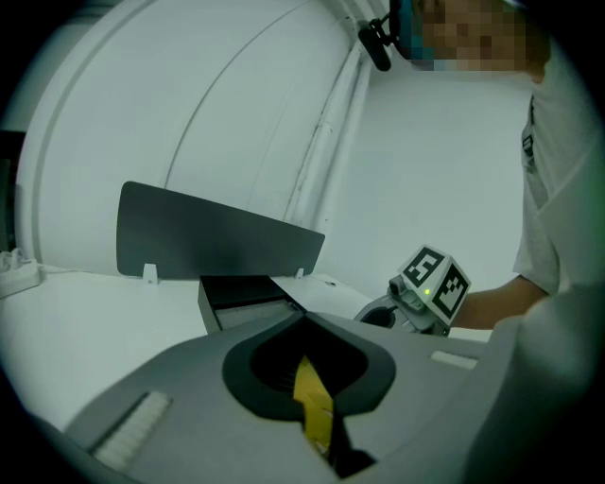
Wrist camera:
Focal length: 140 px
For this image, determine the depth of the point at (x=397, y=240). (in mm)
710 mm

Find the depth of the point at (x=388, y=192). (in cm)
75.0 cm

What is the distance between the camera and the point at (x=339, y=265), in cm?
89.9 cm

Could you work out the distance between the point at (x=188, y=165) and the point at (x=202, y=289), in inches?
15.2 in

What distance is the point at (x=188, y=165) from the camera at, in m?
0.350 m

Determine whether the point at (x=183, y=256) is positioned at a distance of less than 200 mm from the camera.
No

